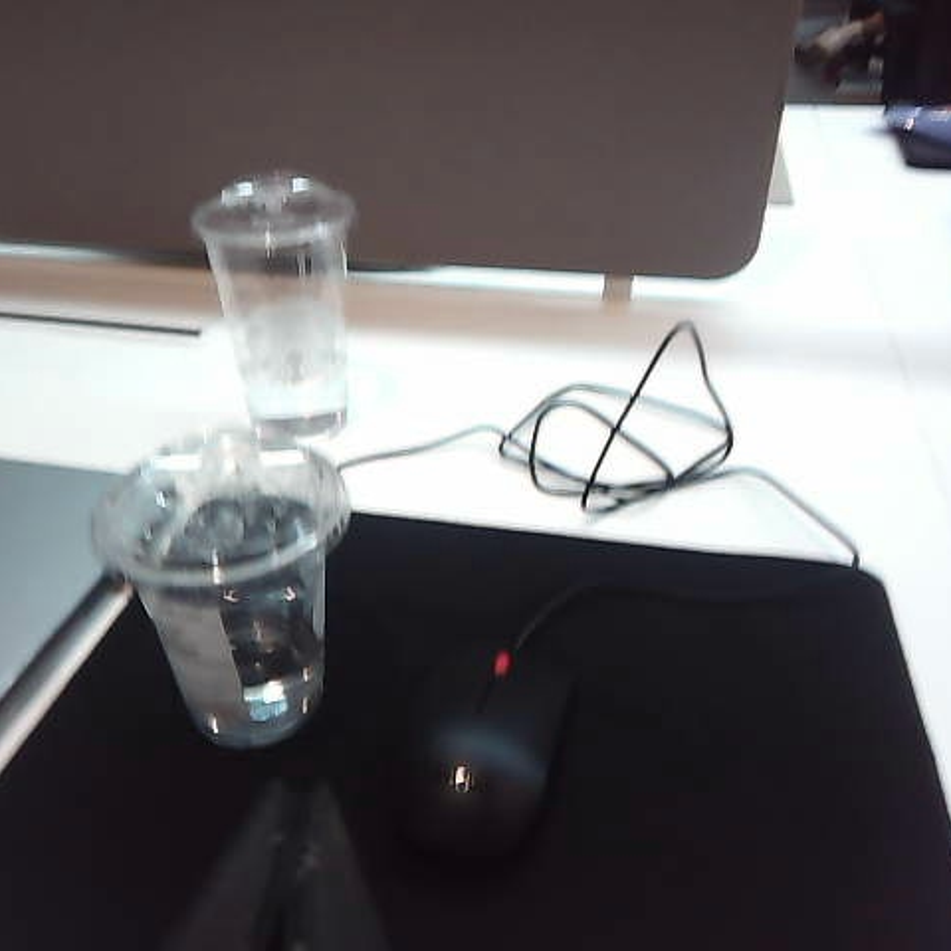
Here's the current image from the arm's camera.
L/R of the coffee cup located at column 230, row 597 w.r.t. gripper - Left.
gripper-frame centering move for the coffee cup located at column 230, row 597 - 51 millimetres to the left, 123 millimetres down.
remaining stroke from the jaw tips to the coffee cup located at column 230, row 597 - 187 millimetres.
